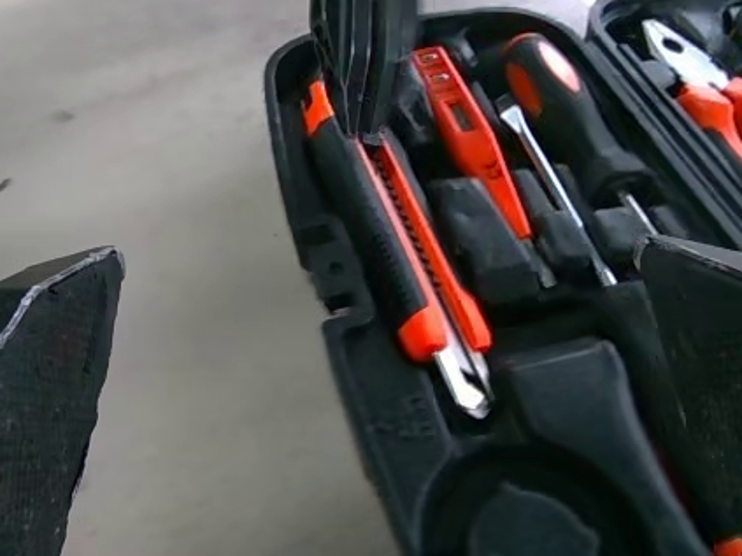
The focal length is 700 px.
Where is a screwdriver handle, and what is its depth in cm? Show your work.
Position in the image: (544, 83)
Endpoints: (541, 138), (593, 100)
Span in the image = √((593 - 541)² + (138 - 100)²) = 64 px
True span ≈ 2.3 cm
Depth = focal length · true span / span in the image = 700 · 2.3 / 64 = 25.2 cm
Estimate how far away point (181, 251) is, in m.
0.243
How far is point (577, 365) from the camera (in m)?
0.191
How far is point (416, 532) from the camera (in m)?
0.165
